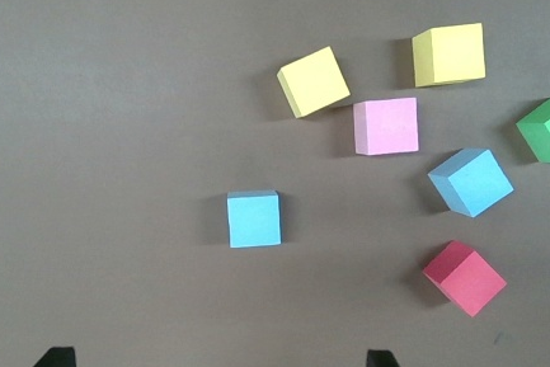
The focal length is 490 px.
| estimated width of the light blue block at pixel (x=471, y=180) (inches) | 2.9 |
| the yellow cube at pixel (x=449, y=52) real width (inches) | 3.0 |
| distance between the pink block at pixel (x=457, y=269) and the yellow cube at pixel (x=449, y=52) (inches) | 10.2 |
